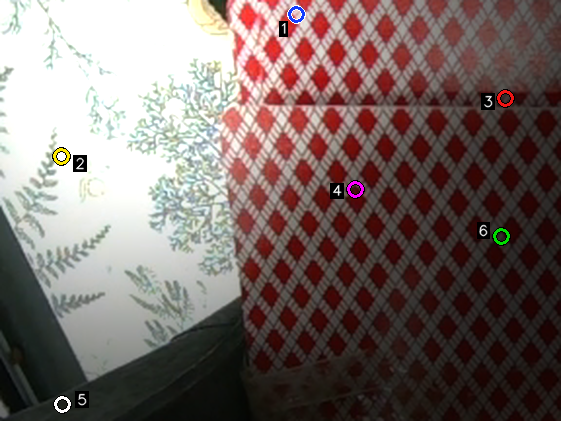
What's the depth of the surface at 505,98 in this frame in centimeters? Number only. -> 9.1
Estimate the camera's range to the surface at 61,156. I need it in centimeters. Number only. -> 36.8
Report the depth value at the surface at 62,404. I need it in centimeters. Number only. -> 9.7
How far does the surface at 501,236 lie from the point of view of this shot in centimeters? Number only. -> 9.3
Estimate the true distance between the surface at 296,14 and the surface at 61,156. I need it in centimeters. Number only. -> 28.4
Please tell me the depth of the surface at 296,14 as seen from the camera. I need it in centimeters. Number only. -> 9.8
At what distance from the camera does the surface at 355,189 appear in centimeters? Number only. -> 9.7
